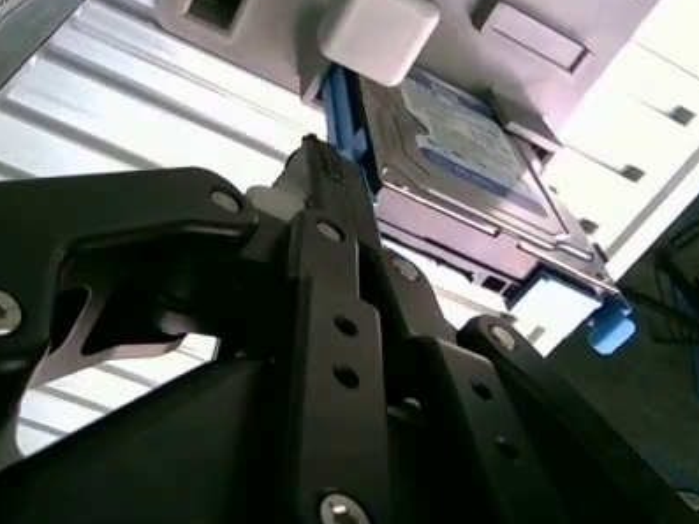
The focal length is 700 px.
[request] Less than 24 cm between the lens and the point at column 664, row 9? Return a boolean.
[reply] False
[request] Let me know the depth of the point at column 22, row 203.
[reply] 8.8 cm
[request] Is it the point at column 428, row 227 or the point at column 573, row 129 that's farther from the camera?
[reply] The point at column 573, row 129
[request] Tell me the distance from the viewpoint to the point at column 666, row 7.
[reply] 35.7 cm
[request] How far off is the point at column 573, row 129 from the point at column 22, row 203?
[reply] 35.1 cm
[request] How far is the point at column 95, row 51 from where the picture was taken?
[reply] 34.3 cm
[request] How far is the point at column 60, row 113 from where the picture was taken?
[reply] 36.0 cm
